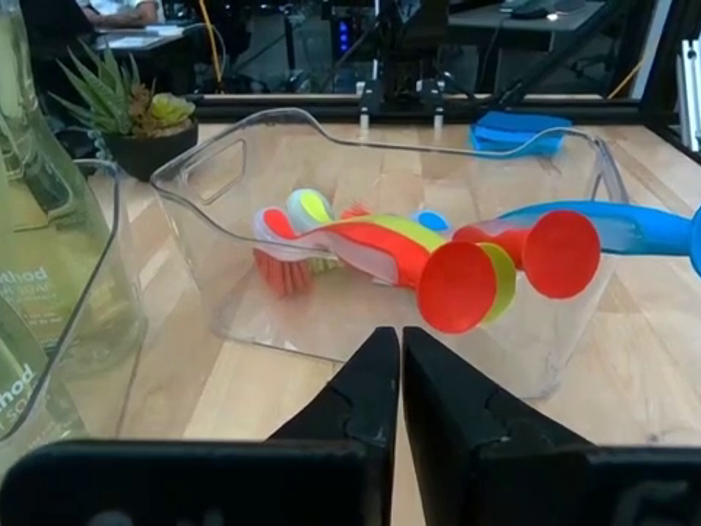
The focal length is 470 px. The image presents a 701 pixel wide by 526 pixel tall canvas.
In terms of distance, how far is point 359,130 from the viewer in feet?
2.198

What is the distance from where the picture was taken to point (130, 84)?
486 millimetres

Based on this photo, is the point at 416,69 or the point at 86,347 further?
the point at 416,69

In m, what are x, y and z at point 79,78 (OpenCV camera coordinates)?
(-0.282, -0.192, 0.493)

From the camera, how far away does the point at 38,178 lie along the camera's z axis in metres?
0.234

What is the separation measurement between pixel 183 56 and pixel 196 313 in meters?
2.156

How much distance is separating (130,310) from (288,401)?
111 mm

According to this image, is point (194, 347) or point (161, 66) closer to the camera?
point (194, 347)

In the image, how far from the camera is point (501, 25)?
1191 mm

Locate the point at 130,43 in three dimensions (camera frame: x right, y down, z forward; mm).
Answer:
(-874, -874, 1885)

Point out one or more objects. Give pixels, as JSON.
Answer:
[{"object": "brush tray", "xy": [322, 139]}]

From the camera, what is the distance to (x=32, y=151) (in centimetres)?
23.0

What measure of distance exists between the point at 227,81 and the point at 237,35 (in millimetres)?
313

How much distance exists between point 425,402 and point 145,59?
2.082 m

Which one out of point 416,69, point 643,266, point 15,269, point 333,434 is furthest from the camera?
point 416,69

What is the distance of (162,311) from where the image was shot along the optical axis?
331 millimetres

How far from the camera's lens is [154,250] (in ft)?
1.317

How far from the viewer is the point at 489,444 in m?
0.060
